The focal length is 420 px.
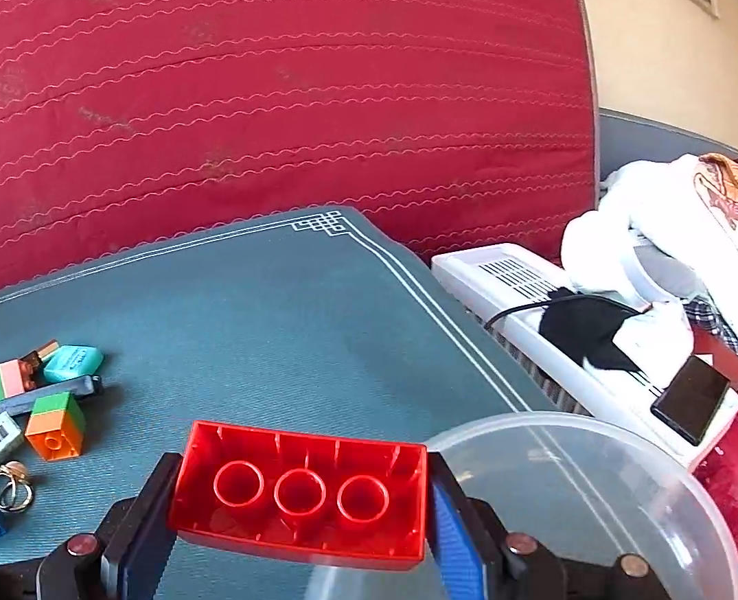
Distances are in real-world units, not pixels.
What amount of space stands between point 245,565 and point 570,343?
46.3 centimetres

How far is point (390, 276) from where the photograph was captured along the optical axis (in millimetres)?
430

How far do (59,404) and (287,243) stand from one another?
342 mm

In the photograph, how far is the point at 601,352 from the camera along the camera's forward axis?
46.9 centimetres

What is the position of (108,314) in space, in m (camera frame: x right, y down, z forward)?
(-0.275, 0.009, 0.388)

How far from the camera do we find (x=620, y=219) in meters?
0.987

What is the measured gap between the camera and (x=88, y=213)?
54.4 centimetres

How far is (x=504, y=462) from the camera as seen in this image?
21.3cm

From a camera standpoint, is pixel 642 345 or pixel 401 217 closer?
pixel 642 345

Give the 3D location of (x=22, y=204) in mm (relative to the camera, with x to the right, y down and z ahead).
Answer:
(-527, -173, 487)

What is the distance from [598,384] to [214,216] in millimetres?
599

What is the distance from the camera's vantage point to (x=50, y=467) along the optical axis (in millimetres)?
216

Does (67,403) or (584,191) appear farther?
(584,191)

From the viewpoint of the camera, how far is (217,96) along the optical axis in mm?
576

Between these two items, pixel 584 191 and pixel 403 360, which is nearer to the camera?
pixel 403 360

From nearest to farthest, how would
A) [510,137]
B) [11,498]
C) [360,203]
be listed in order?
[11,498], [360,203], [510,137]

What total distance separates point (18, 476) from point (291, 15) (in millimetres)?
714

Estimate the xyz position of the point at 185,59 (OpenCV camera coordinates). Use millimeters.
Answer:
(-261, -384, 533)

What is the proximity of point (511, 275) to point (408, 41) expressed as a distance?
45.5 cm

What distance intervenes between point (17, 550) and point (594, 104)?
1.303 m

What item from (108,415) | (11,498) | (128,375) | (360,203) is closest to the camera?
(11,498)

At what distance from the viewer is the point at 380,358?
323 millimetres

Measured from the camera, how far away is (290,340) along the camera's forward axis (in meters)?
0.343
